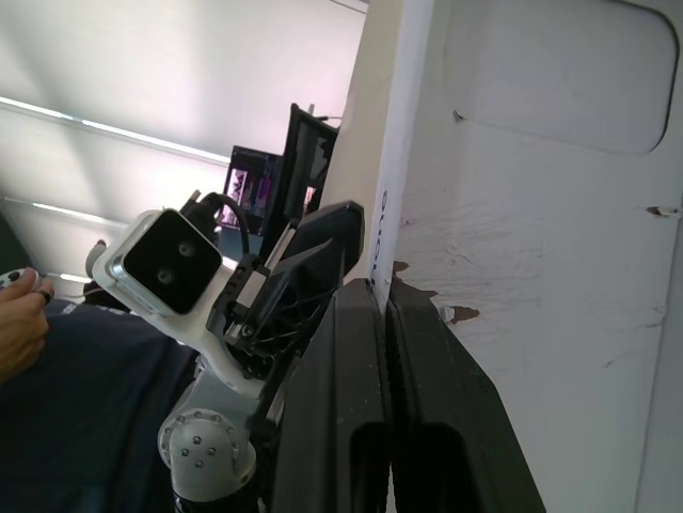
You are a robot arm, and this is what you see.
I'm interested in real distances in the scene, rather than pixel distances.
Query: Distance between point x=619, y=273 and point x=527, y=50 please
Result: 84 mm
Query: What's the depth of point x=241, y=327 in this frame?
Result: 196 mm
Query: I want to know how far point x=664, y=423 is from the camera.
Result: 151 mm
